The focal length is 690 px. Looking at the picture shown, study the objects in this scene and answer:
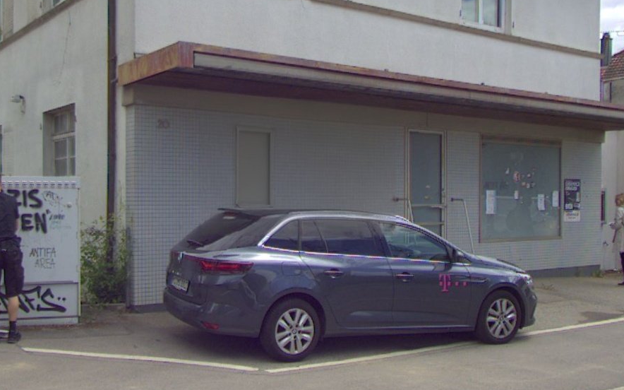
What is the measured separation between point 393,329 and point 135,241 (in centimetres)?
340

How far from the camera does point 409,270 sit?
25.5ft

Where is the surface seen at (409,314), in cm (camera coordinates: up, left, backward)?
(-124, -102, -774)

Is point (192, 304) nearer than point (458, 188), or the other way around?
point (192, 304)

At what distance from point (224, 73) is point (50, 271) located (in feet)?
10.0

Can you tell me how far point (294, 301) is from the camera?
7077 mm

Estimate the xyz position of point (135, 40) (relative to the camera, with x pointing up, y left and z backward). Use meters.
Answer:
(1.92, 2.28, -8.79)

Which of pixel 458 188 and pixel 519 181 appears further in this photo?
pixel 519 181

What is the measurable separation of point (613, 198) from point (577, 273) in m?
1.74

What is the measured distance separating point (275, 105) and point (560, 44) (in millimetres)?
7522

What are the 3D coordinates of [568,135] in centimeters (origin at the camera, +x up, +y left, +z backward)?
(117, -518, -1530)

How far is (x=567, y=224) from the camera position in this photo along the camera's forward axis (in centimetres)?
1530

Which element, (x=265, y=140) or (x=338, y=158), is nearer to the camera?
(x=265, y=140)

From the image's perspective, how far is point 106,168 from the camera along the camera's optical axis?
29.9 ft

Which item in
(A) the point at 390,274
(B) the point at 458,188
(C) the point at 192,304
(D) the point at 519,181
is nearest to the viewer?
(C) the point at 192,304

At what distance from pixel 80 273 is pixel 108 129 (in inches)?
74.5

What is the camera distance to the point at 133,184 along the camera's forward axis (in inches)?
344

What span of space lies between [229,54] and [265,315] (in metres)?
3.01

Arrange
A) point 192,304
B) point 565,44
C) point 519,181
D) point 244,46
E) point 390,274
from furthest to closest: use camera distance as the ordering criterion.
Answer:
point 565,44 > point 519,181 > point 244,46 > point 390,274 > point 192,304

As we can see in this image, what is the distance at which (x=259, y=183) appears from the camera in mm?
10091

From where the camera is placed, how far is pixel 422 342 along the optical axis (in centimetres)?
828

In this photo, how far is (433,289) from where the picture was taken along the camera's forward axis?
7.92 m

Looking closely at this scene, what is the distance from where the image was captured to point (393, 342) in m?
8.17
